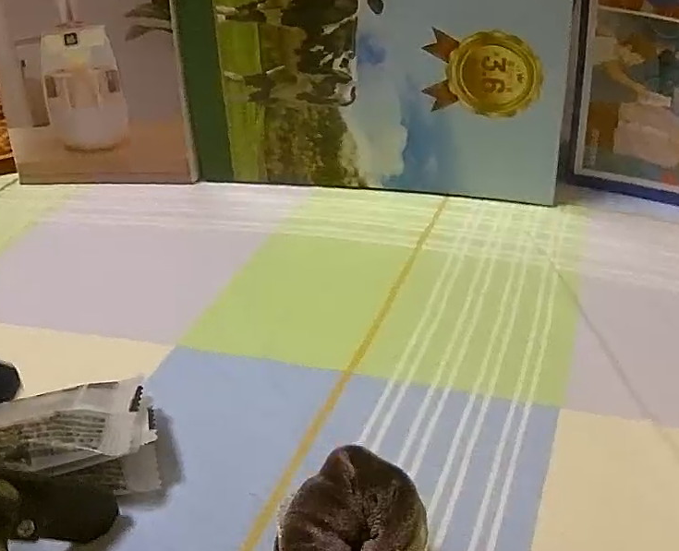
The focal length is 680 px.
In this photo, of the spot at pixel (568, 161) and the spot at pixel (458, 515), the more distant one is the spot at pixel (568, 161).
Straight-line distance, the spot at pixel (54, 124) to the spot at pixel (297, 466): 298 mm.
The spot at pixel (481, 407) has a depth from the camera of 227 mm.
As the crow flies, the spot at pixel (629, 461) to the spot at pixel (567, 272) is 117 mm.
